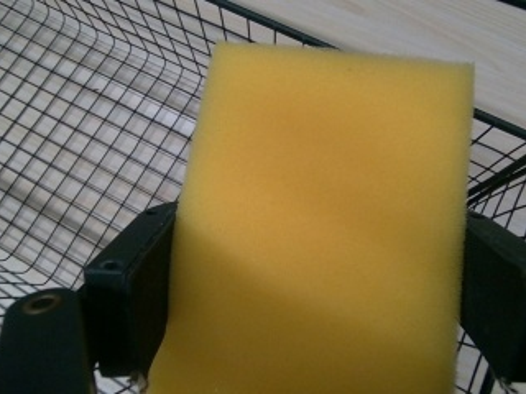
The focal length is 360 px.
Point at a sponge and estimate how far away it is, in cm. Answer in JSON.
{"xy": [327, 204], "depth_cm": 8.2}
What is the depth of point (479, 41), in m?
0.23
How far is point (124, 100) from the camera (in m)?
0.22
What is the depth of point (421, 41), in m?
0.23
